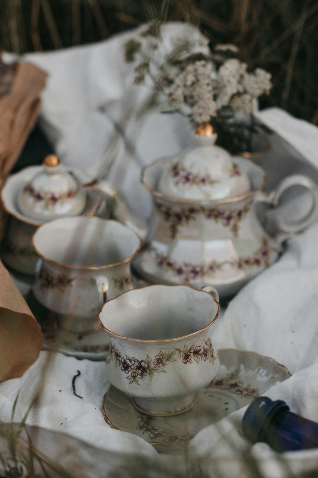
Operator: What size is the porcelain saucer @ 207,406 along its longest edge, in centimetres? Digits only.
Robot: 13.4
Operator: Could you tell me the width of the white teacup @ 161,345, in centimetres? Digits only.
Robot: 9.4
